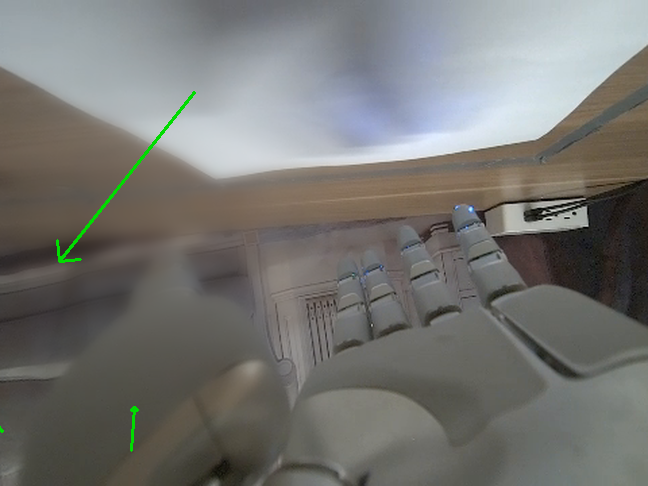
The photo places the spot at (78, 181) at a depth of 11 in.
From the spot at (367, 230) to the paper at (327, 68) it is 17 in.
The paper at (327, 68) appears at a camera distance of 6 in.
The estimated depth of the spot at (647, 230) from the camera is 20 in.
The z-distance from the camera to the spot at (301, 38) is 5 in.
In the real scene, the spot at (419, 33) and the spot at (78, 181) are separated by 12 in, point to point.
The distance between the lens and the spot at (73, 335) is 24 in.
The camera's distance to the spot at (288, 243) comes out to 23 in.
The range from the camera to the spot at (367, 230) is 23 in.
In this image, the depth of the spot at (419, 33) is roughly 5 in.
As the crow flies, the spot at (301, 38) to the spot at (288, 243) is 19 in.
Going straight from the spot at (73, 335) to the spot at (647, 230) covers 43 in.
